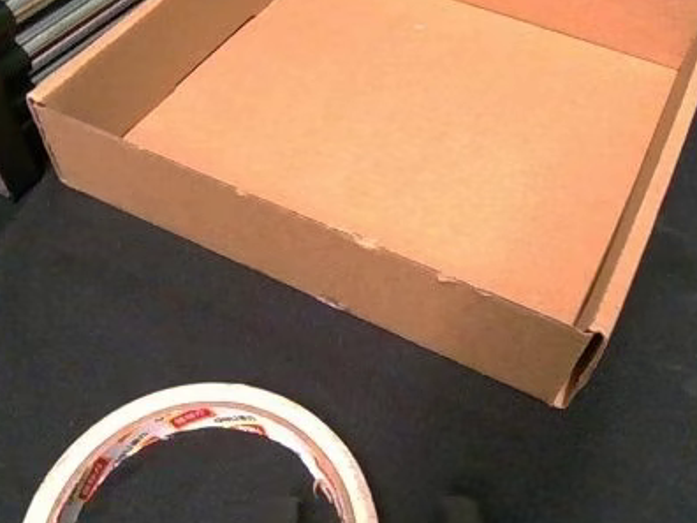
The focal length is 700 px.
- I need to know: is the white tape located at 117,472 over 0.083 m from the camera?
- Yes.
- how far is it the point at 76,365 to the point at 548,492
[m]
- 0.146 m.
